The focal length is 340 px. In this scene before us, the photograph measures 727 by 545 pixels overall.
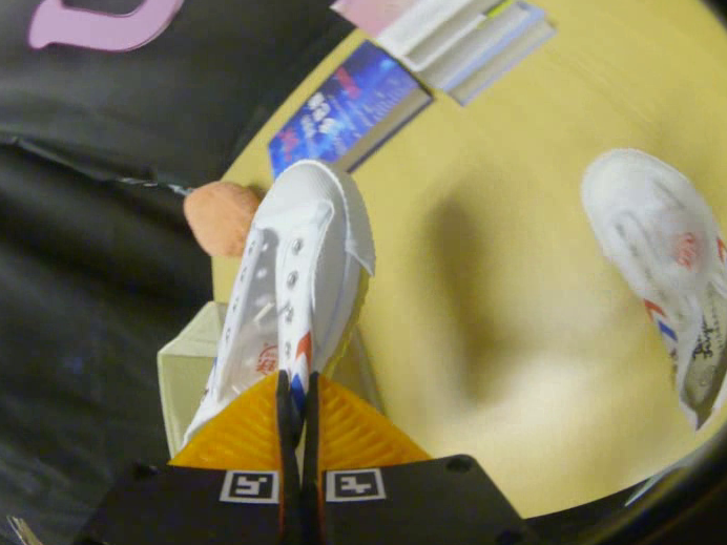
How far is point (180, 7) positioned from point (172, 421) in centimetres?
75.0

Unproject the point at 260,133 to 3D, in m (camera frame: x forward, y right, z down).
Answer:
(0.620, -0.201, -0.322)

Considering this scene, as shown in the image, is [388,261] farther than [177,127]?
No

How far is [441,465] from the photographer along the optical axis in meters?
0.075

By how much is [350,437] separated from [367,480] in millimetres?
30

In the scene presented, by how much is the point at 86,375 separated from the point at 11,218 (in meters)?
0.437

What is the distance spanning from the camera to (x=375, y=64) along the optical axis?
0.369m

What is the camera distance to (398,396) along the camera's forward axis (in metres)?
0.341

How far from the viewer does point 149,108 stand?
1.840 ft

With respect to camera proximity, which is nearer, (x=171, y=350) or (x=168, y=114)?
(x=171, y=350)

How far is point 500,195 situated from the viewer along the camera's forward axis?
0.292 meters

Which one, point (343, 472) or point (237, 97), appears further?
point (237, 97)

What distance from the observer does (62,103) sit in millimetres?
439

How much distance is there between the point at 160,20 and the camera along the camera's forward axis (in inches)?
14.65

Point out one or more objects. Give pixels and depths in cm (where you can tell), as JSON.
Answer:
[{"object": "storage box", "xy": [187, 357], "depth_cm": 37.5}, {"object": "white sneaker", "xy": [298, 274]}]

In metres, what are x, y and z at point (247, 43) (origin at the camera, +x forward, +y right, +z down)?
(0.496, -0.202, -0.507)

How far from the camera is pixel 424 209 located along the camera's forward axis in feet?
1.139

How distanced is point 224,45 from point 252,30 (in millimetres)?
66
